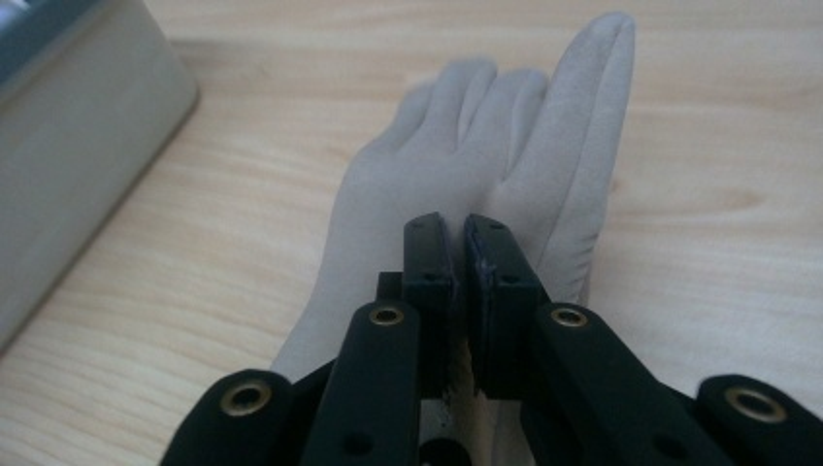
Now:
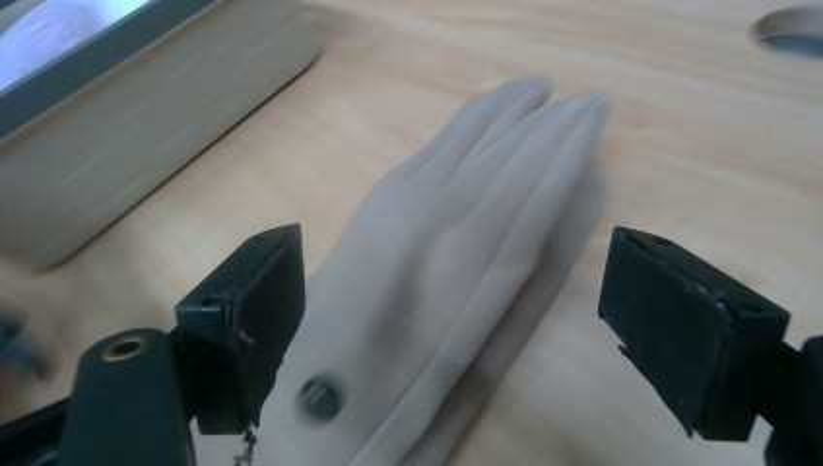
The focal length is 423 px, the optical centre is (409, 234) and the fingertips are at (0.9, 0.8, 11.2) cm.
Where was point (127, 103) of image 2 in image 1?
out of view
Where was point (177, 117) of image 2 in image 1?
[47, 205]
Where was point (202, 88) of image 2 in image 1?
[71, 161]
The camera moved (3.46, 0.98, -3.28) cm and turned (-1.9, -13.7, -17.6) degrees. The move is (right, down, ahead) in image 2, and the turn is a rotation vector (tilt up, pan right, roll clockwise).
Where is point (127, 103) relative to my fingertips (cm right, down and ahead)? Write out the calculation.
Match in image 1: out of view, so can't triangulate
Depth ≈ 22.8 cm
Right of the camera ≈ -15.4 cm
Down from the camera ≈ -7.1 cm
Offset = (right, down, depth) - fingertips = (-15.4, -7.1, 22.8) - (0.9, 0.8, 11.2) = (-16.3, -7.9, 11.6) cm
Between the fingers? no
